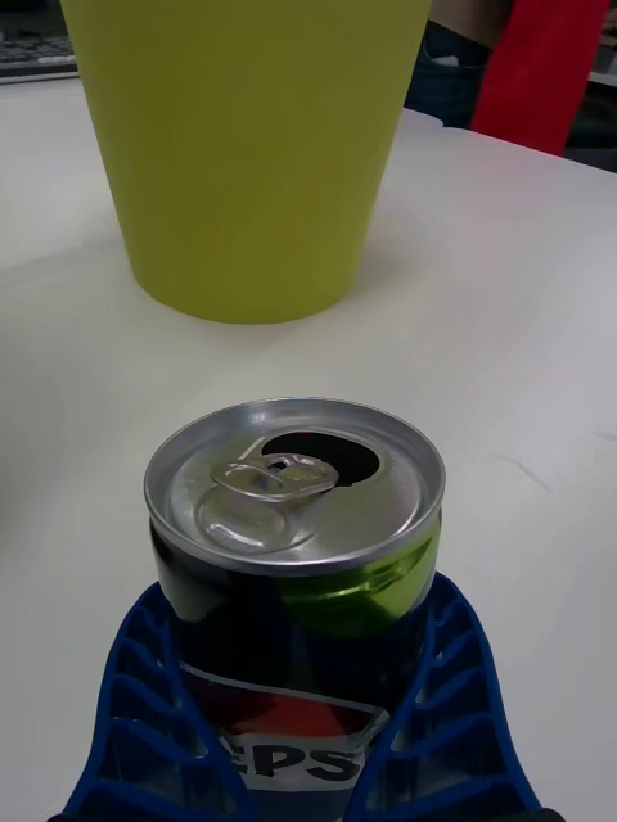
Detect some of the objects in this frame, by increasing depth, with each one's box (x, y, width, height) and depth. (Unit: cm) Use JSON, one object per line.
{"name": "yellow-green bucket", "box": [63, 0, 365, 322], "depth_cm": 23.0}
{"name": "red cloth", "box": [472, 0, 137, 154], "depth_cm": 71.4}

